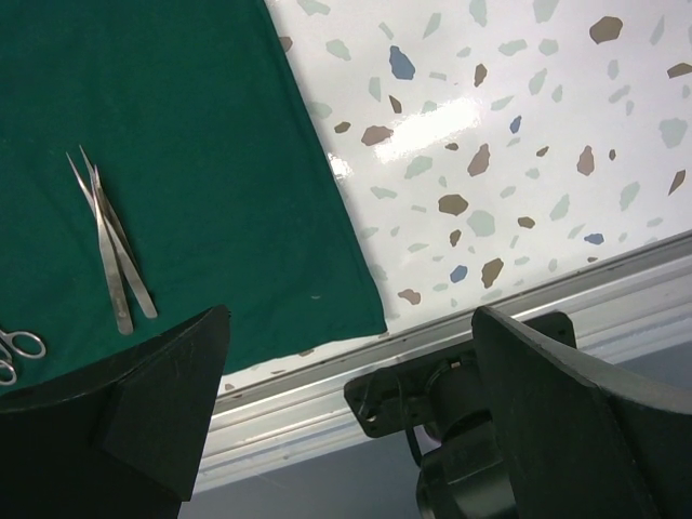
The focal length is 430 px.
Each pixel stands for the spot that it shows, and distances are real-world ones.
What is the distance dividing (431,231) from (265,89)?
14.8 centimetres

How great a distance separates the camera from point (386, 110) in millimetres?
268

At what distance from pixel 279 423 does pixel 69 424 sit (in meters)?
0.35

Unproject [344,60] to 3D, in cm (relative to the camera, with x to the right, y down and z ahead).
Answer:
(-0.6, -12.3, 25.2)

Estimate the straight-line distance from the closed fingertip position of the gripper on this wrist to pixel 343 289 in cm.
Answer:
17.4

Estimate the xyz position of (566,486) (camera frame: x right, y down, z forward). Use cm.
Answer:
(4.3, 4.5, 8.5)

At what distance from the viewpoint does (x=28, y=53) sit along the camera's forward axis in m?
0.24

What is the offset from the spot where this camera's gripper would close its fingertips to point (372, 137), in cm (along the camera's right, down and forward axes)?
(1.3, -10.1, 12.6)

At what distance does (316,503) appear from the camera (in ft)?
1.49

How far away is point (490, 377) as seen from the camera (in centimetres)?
13.1

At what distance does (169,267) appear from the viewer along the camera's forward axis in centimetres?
30.9

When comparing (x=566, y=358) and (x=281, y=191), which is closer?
(x=566, y=358)

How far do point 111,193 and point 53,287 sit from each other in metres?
0.09

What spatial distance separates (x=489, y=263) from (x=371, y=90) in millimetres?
155

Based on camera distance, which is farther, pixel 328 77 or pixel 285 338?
pixel 285 338

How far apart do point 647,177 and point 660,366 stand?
19.0 centimetres

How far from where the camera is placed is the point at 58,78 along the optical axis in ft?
0.81

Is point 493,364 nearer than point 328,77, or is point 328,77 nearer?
point 493,364

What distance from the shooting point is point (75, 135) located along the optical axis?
0.26m

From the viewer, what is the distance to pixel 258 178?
0.922 feet

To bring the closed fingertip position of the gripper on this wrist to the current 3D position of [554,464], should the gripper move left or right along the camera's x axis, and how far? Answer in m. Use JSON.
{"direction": "right", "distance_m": 0.044}

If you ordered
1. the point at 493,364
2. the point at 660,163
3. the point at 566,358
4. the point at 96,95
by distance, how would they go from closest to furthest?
the point at 566,358 → the point at 493,364 → the point at 96,95 → the point at 660,163

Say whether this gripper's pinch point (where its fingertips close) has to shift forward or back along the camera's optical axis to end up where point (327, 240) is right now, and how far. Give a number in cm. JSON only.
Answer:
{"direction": "forward", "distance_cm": 15.4}

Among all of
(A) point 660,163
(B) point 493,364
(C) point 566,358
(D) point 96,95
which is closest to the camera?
(C) point 566,358

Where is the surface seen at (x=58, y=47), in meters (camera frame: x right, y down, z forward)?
(-0.168, -0.124, 0.238)

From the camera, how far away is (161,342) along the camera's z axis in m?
0.11

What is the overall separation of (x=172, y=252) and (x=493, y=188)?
232mm
